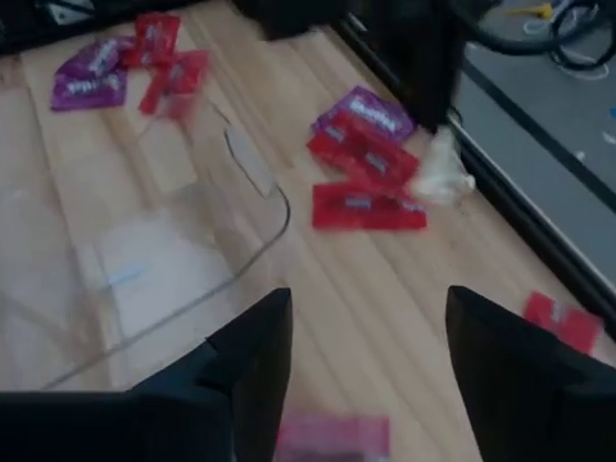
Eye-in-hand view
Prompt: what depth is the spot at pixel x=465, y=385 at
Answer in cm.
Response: 9 cm.

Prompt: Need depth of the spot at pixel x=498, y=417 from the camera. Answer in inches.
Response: 3 in.

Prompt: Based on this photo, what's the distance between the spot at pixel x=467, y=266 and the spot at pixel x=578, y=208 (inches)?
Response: 53 in.

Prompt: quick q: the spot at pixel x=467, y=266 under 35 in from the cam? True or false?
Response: True.

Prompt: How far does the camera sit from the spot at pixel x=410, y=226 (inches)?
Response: 16 in.

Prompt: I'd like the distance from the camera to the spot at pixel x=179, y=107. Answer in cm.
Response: 50 cm.

